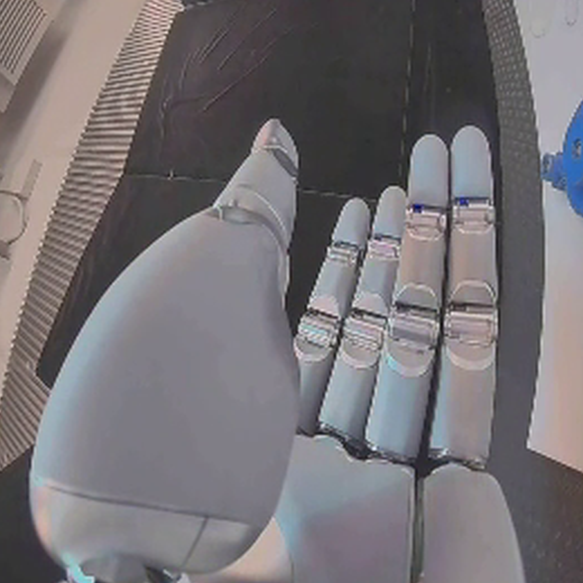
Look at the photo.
1. Is point [32, 57] nearer to the camera than point [135, 160], or the other way round?
Point [135, 160]
2. Give me the direct distance from point [409, 25] to point [104, 274]. [centimetres] Round it.
127 centimetres
3. How far is point [250, 36] from point [315, 142]? [centimetres] Round it.
48 centimetres
4. What's the depth of point [409, 25] in this frame? [centimetres] Round it.
80 centimetres
5. what depth is point [377, 106] at
[centimetres] Round it.
79 centimetres
6. what is distance of point [104, 274] to the camera
[centimetres] Round it.
98 centimetres
7. So how far away from us is point [250, 36] in this picture? [centimetres] Round it.
95 centimetres
